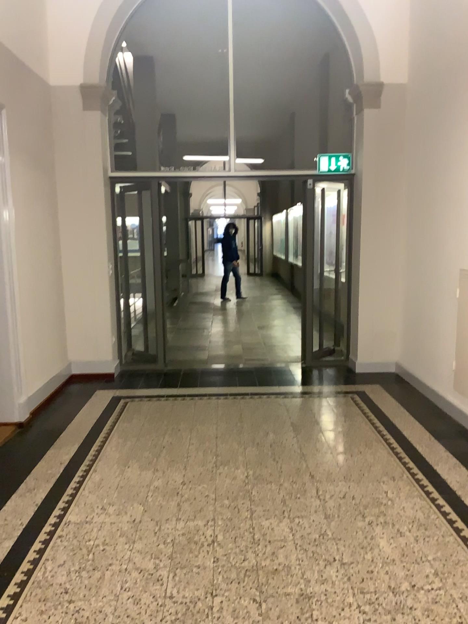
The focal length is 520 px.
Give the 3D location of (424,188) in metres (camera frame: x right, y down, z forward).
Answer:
(1.78, -1.09, 4.84)

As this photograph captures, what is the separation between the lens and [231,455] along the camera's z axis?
3553 mm

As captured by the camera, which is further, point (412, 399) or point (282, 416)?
point (412, 399)

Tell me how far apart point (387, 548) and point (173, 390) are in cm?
278

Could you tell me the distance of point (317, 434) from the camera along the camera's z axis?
393cm

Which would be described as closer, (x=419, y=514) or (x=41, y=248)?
(x=419, y=514)

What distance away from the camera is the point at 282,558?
244cm

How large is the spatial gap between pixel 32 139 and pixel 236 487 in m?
3.45

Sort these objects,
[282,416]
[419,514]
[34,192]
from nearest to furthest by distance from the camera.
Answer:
[419,514] < [282,416] < [34,192]

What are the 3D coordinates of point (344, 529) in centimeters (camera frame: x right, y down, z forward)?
(57, 115, 267)

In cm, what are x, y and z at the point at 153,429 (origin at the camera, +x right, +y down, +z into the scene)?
(-62, 97, 405)

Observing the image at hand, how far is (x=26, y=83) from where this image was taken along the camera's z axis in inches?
174

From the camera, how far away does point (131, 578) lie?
2.31 meters

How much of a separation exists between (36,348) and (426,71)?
14.1ft

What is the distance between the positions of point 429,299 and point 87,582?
12.2 ft

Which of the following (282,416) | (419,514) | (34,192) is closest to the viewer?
(419,514)

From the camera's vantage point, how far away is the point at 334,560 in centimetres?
242

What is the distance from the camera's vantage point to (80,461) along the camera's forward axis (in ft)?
11.5

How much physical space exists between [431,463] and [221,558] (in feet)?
5.45

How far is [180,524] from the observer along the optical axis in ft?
8.94

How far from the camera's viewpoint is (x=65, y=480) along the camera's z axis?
322 centimetres

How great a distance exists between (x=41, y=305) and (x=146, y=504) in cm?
247
